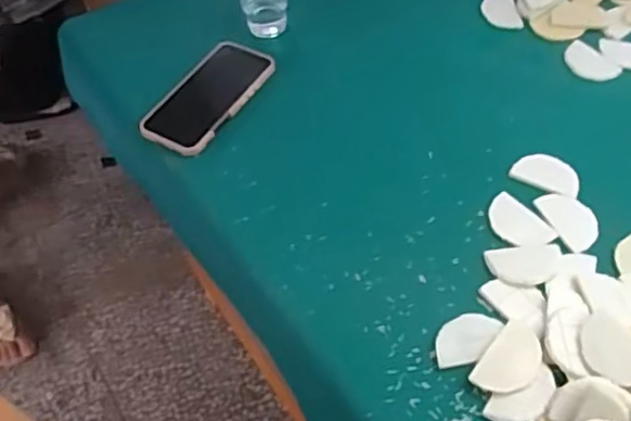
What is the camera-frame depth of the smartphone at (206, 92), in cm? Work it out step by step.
Edge pixels: (161, 145), (256, 50)
True size across the view: about 15.2 cm
Size in the image = sqrt((256 - 161)^2 + (145 - 50)^2) = 134 px
Focal length: about 690 px
Distance = focal length * true size / size in the image = 690 * 15.2 / 134 = 78.3 cm
